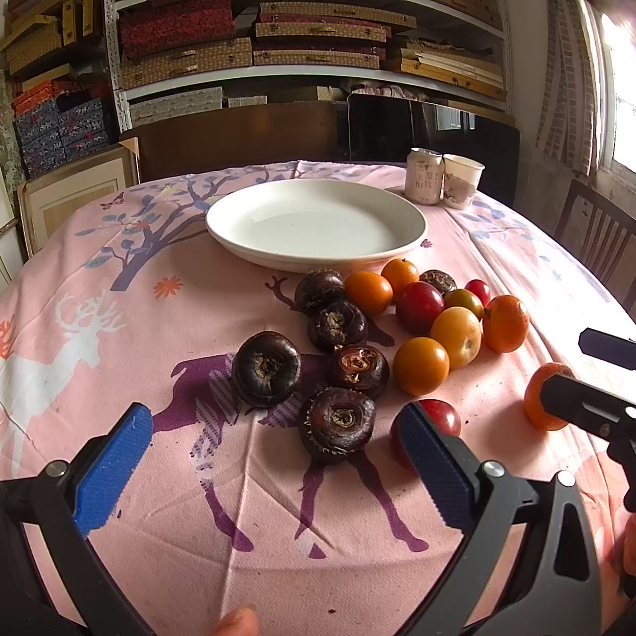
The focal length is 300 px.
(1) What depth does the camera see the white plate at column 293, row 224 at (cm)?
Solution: 36.5
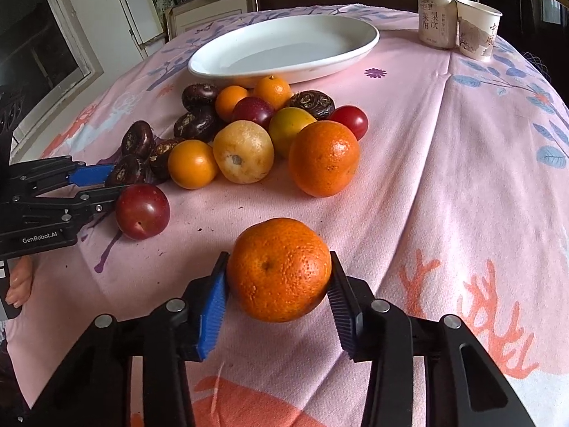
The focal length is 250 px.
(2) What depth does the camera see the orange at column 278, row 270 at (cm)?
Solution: 9.2
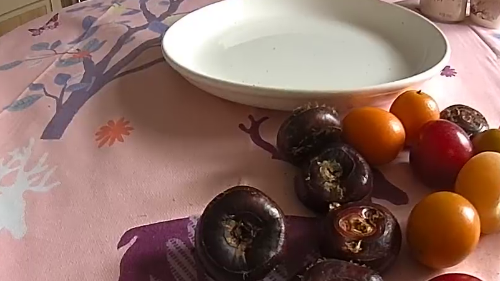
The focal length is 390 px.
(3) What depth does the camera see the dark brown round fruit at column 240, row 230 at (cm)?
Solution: 17.4
